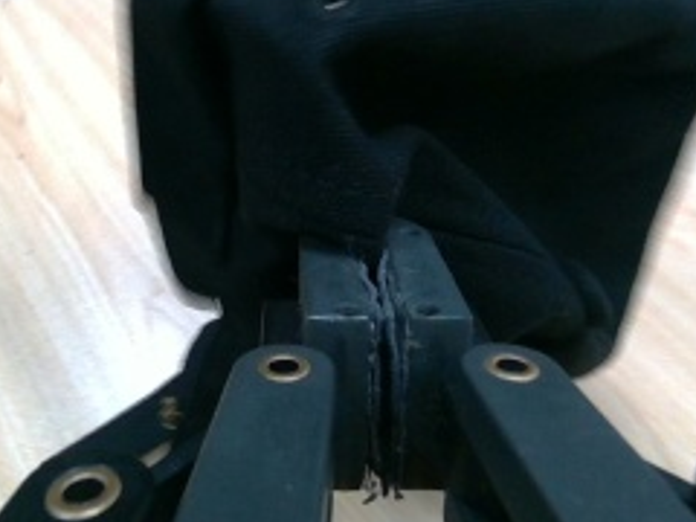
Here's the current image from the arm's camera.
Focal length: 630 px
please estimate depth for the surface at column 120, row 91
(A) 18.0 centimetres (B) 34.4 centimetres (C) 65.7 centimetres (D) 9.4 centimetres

(B) 34.4 centimetres

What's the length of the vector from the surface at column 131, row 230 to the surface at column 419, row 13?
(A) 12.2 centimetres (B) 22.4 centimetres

(B) 22.4 centimetres

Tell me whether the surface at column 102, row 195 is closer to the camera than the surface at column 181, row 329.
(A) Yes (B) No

(B) No

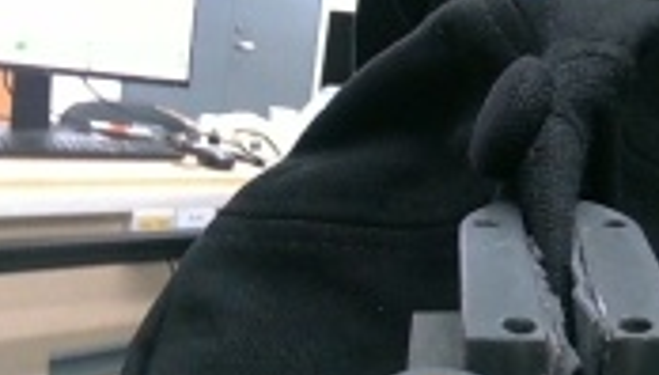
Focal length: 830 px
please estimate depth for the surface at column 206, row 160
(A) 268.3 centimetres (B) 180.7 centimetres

(B) 180.7 centimetres

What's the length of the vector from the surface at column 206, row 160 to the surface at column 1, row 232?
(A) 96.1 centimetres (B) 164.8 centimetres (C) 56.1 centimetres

(C) 56.1 centimetres

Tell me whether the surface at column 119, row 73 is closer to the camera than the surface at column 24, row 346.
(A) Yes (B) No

(B) No

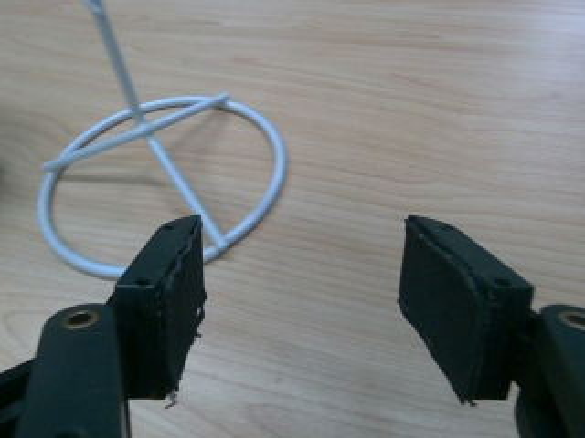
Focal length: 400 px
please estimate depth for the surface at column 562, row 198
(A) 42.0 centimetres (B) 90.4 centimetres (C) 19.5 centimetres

(C) 19.5 centimetres

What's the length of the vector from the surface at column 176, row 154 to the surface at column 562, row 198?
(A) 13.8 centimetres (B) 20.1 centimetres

(B) 20.1 centimetres

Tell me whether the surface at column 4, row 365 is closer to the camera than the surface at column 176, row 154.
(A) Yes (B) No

(A) Yes

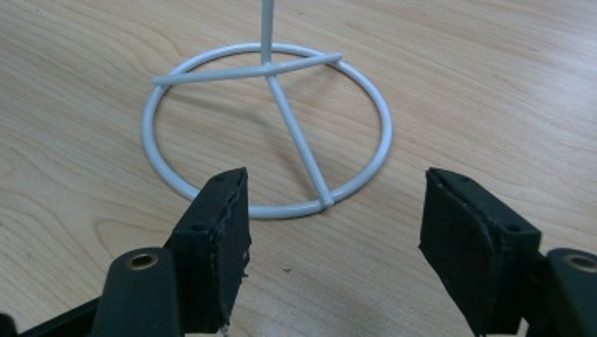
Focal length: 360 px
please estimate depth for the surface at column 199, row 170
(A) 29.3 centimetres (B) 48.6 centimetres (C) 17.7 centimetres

(C) 17.7 centimetres

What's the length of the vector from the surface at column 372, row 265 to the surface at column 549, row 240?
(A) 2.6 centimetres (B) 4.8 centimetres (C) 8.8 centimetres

(C) 8.8 centimetres

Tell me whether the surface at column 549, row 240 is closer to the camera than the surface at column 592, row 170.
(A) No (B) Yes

(B) Yes

